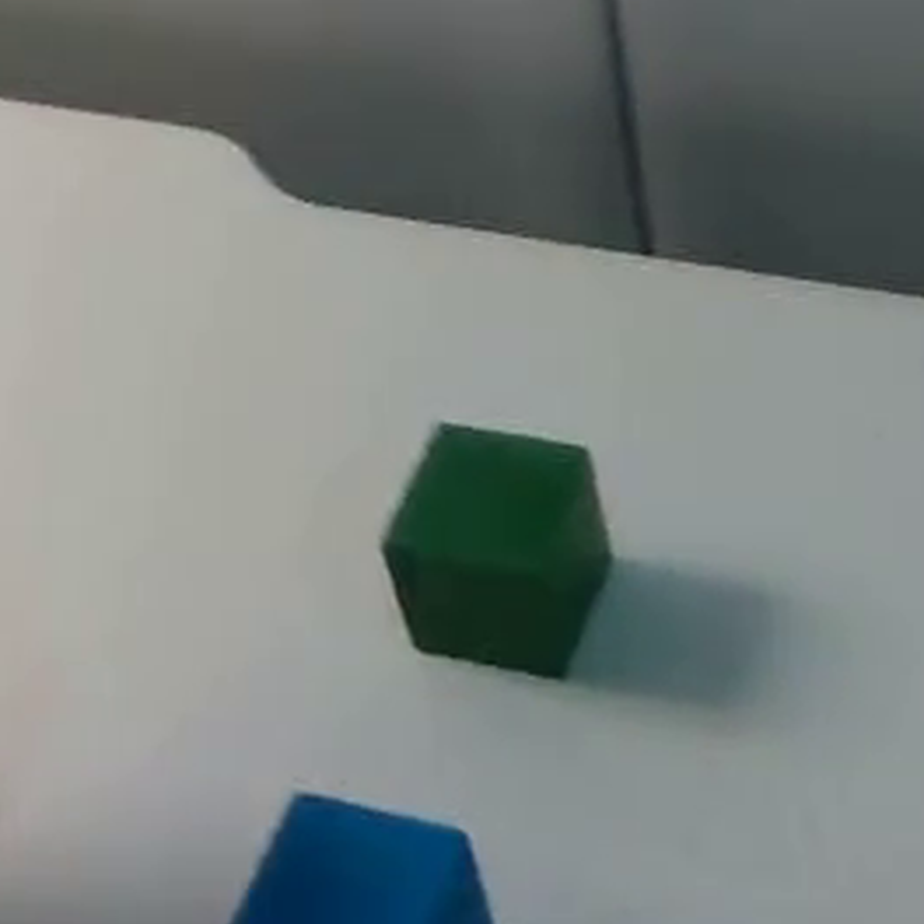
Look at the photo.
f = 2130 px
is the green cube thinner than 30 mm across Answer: no
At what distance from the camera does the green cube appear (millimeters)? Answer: about 615 mm
